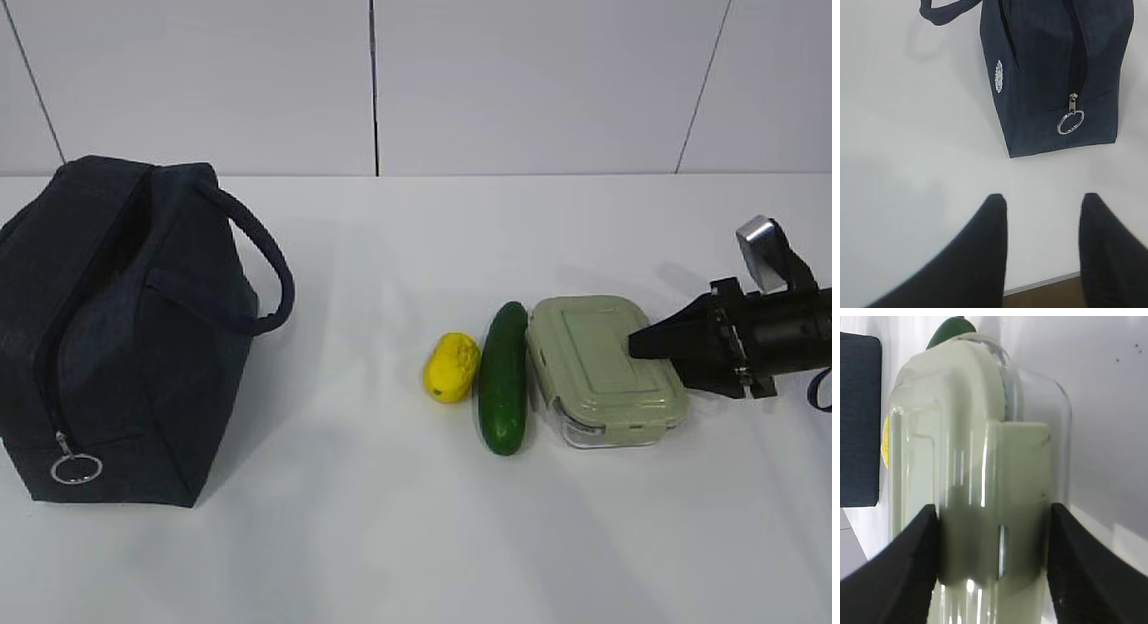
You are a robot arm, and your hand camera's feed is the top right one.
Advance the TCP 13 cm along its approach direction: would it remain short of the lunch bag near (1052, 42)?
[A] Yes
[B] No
[A] Yes

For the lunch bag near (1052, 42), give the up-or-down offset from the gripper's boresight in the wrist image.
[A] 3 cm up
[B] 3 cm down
[A] 3 cm up

